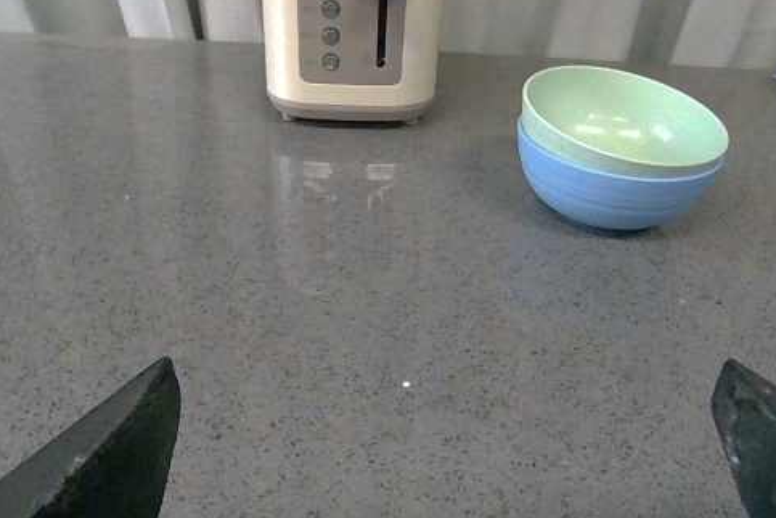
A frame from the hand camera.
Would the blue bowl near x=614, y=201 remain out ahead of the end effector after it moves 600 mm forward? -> No
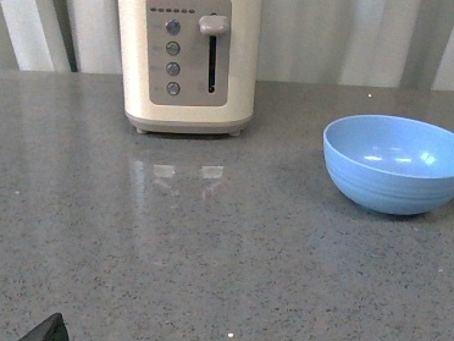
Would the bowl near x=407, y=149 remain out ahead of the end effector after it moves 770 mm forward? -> No
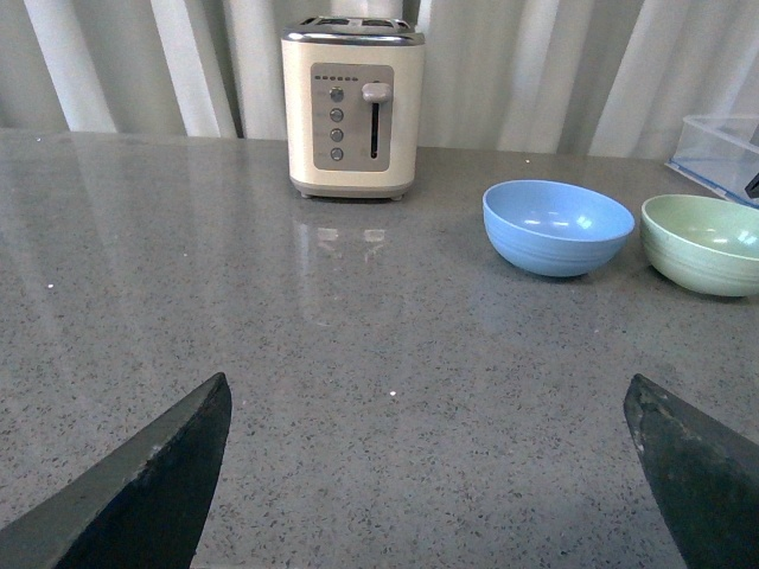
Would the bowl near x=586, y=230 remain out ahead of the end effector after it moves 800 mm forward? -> No
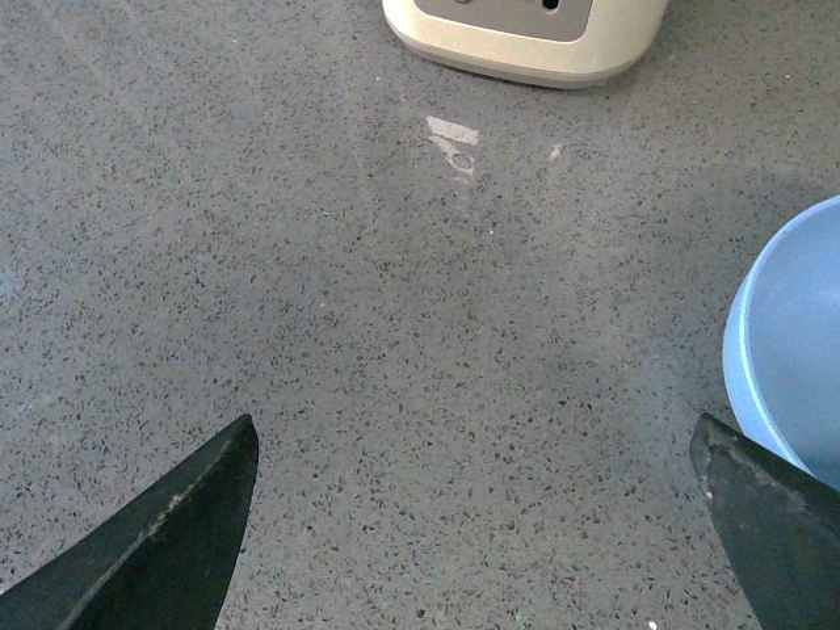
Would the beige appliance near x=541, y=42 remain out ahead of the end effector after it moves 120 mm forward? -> Yes
